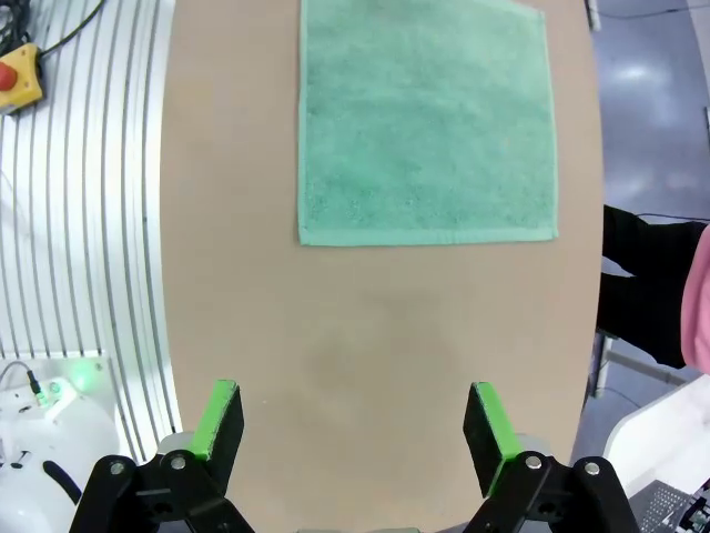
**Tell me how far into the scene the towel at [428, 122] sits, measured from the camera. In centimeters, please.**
About 42.5 centimeters

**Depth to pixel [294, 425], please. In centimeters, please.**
About 42.8 centimeters

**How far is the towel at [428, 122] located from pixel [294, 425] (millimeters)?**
About 373 millimeters

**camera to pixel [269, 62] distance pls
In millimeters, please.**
About 367 millimeters

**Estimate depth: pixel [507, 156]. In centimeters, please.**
About 46.2 centimeters

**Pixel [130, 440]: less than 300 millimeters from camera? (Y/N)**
N

